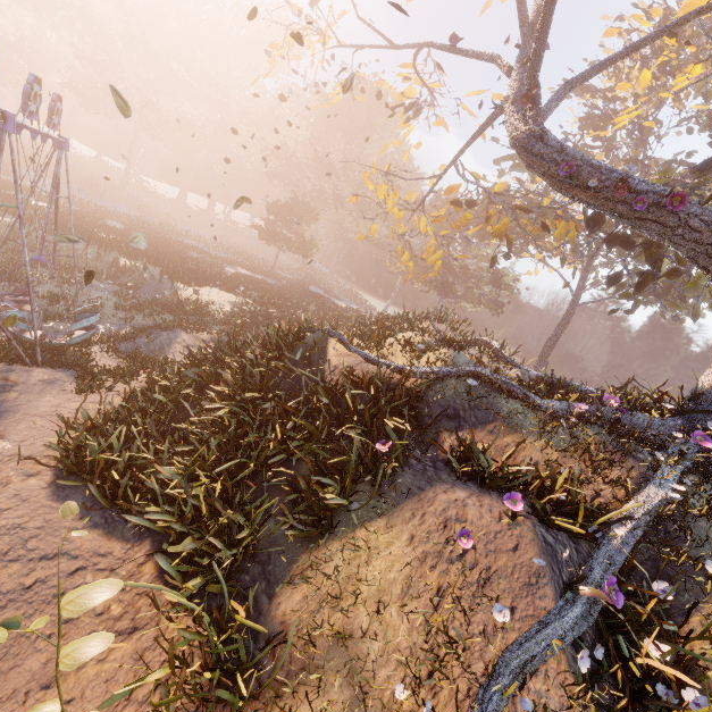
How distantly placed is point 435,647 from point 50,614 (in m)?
5.60

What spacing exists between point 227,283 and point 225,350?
16.9 m

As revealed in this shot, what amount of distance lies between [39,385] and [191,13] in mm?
63890

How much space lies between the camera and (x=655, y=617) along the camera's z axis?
5103 millimetres

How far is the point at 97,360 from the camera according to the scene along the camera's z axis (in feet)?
39.8

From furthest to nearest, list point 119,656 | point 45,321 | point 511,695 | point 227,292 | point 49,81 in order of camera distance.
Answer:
point 49,81
point 227,292
point 45,321
point 119,656
point 511,695

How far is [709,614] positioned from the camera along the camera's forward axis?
17.1 ft

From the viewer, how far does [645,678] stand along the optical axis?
4603 millimetres

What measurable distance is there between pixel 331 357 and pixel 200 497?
4.17 m

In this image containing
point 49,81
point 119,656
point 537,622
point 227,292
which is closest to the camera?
point 537,622

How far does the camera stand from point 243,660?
16.0ft

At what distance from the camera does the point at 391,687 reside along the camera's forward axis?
15.1ft

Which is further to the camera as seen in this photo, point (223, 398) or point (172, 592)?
point (223, 398)

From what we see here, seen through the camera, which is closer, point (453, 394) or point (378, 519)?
point (378, 519)

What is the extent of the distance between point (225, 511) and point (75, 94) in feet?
216

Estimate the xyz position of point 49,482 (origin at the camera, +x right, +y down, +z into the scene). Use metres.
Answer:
(-6.05, 2.49, 7.15)

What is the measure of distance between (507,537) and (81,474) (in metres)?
8.31

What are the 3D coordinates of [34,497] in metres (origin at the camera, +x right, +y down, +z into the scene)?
(-5.96, 2.63, 6.72)

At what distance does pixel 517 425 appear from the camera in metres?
8.12

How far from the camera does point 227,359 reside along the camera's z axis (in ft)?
34.5

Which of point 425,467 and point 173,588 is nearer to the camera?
point 173,588

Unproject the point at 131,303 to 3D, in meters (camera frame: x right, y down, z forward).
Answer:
(-11.20, -2.59, 17.98)

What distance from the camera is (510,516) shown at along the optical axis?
19.7 ft
